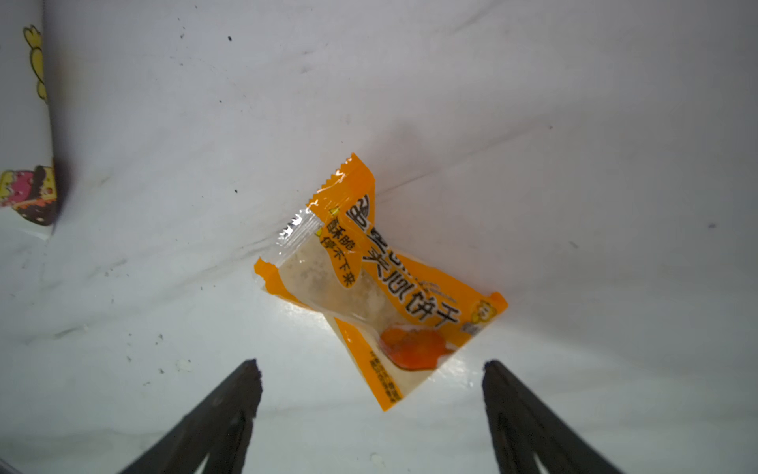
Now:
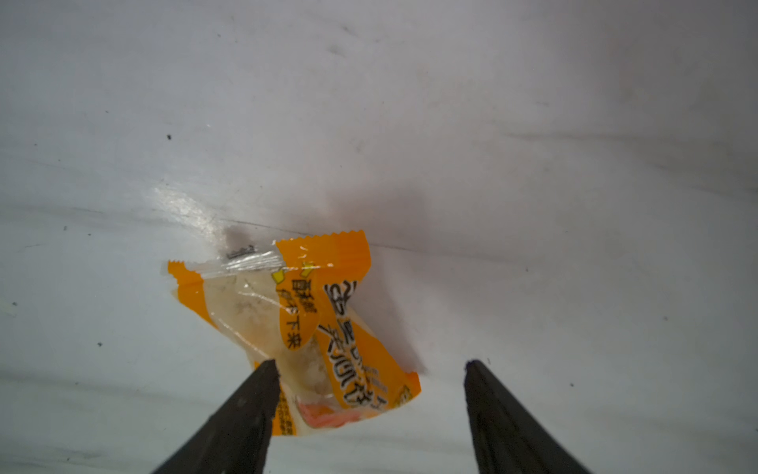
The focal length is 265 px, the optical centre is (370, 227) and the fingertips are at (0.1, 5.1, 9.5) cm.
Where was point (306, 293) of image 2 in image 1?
[338, 227]
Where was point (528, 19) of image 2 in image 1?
out of view
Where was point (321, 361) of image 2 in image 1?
[376, 286]
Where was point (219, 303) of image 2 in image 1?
[291, 278]
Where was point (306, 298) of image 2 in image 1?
[340, 233]
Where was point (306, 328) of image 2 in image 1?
[354, 264]
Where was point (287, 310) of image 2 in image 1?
[336, 258]
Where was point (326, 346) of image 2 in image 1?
[375, 272]
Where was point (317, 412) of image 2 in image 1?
[393, 340]
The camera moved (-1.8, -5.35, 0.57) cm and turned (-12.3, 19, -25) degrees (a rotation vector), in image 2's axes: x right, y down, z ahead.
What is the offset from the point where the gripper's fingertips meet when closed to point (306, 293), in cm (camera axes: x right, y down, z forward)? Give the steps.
Same point in image 1: (338, 227)
Lens distortion: small
Without the rotation = (338, 227) rotated by (12.3, -19, 25) degrees = (259, 131)
Shift in y = 131 - 293 = -162 px
Pixels from centre = 131 - 227 = -96 px
Depth = (focal length * move down - pixels from centre * move ahead) / shift = (265 * (-5.35) - (-96) * 0.57) / (-162) = (-1417.75 - (-54.72)) / (-162) = -1363.03 / (-162) = 8.4 cm
Right of the camera = (x - centre x) * depth / focal length = (306 - 370) * 8.4 / 265 = -2.0 cm
Down from the camera = (y - centre y) * depth / focal length = (293 - 227) * 8.4 / 265 = 2.1 cm
From the fingertips = (right, down, depth) - fingertips = (-2.0, 2.1, 8.4) - (0.1, 5.1, 9.5) = (-2.1, -3.0, -1.1) cm
Would the fingertips close on that exact spot? no
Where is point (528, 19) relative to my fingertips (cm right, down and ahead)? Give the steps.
Same point in image 1: out of view, so can't triangulate
Depth ~ 9.2 cm
Right of the camera ~ 5.5 cm
Down from the camera ~ -6.7 cm
From the fingertips = (right, down, depth) - fingertips = (5.5, -6.7, 9.2) - (0.1, 5.1, 9.5) = (5.4, -11.8, -0.3) cm
Would the fingertips close on that exact spot? no
